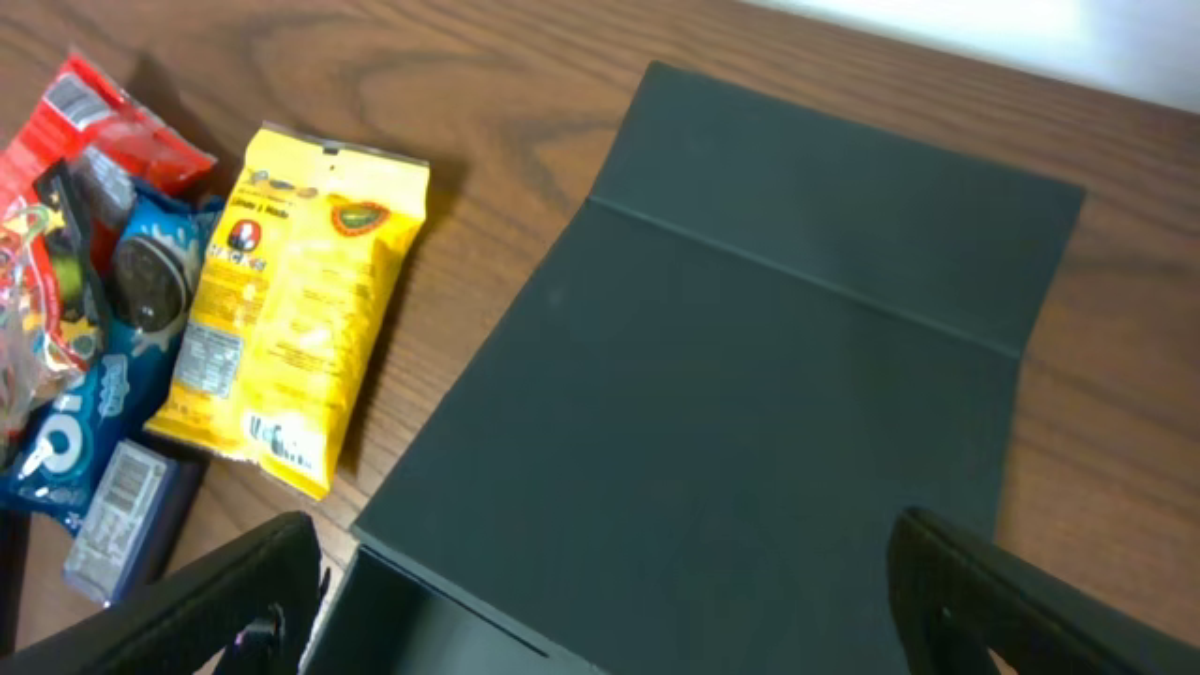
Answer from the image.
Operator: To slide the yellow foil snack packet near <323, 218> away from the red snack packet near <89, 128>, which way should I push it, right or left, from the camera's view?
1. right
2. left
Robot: 1.
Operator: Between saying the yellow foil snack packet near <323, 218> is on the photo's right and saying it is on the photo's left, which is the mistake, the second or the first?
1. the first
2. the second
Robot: 1.
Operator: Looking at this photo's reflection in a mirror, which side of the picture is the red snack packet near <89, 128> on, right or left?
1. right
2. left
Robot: 1.
